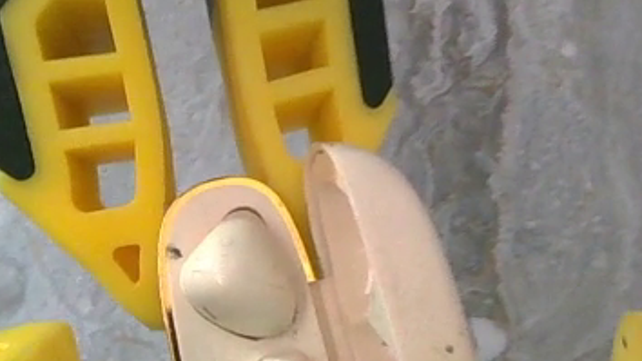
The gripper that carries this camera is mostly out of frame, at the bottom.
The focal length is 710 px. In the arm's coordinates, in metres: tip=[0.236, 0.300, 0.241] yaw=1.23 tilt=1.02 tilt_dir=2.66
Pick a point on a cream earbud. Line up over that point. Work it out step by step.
Cream earbud: at (242, 282)
Going straight down, the gripper lands at: (348, 352)
Error right in the picture ≈ -0.014 m
Error up in the picture ≈ 0.009 m
Picture right, in the arm's axes = (cos(yaw), sin(yaw)) = (cos(1.23), sin(1.23)) = (0.334, 0.942)
Picture up, in the arm's axes = (-sin(yaw), cos(yaw)) = (-0.942, 0.334)
Move = error right × picture right + error up × picture up = -0.014 × (0.334, 0.942) + 0.009 × (-0.942, 0.334) = (-0.013, -0.010) m
Target = tip + move = (0.236, 0.300) + (-0.013, -0.010) = (0.223, 0.290) m
Distance to move = √((-0.013)² + (-0.010)²) = 0.016 m
Lined up before moving (within 0.02 m)? 0.016 < 0.02, so yes
